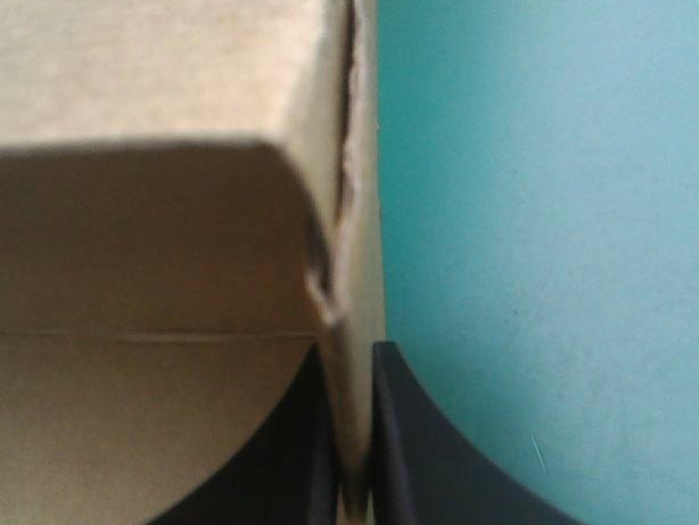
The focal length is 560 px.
Operator: Find which of point (693, 454) and point (410, 175) lies farther from the camera.
Robot: The farther one is point (410, 175).
Operator: Pick the farther one: point (681, 220) or point (599, 58).
Robot: Probably point (599, 58).
Operator: Need the farther of point (535, 316) and point (566, 39) from the camera.
Robot: point (566, 39)
Operator: depth from camera for point (199, 499)
(in mm)
Robot: 69 millimetres or so.
Operator: Kindly provide the distance between point (199, 499) and point (566, 39). (in mm)
Robot: approx 289 millimetres
Operator: Can you measure point (410, 175) to point (681, 220) (mm)?
Robot: They're about 118 millimetres apart.
